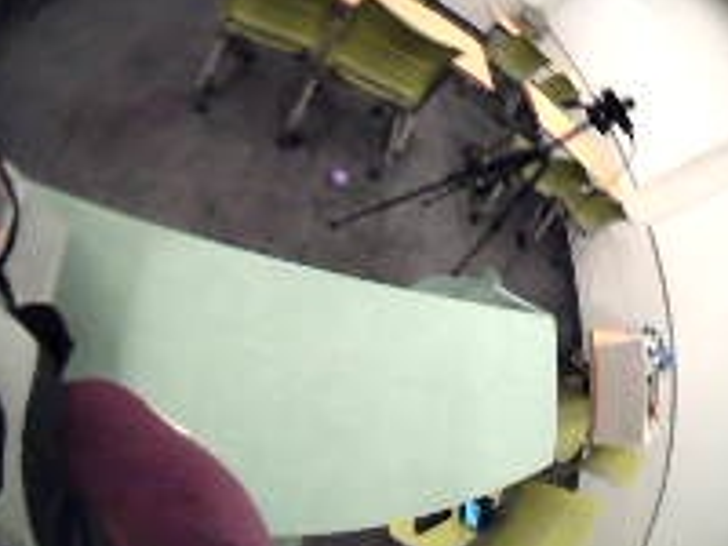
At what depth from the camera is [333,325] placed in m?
0.439

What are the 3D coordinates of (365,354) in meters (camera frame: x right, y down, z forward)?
(0.003, 0.137, 0.447)

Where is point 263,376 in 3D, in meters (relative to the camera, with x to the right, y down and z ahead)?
(-0.146, 0.152, 0.375)

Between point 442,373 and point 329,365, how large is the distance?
0.717 feet

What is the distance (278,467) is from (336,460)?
9.1 centimetres

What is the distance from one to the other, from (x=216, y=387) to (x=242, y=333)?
0.087 metres

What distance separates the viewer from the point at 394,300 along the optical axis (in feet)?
1.618

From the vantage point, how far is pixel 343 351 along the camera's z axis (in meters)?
0.434

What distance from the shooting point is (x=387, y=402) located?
436mm

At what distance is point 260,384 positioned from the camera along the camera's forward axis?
36.9cm

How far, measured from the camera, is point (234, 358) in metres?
0.363

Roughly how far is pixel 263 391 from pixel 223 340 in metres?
0.094

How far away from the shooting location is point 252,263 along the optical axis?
0.408m

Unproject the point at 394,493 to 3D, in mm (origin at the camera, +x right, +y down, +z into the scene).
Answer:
(52, 385, 396)

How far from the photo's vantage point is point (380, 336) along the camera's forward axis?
1.524 ft

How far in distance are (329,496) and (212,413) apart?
225 mm

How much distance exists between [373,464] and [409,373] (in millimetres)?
169

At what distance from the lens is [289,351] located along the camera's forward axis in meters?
0.400
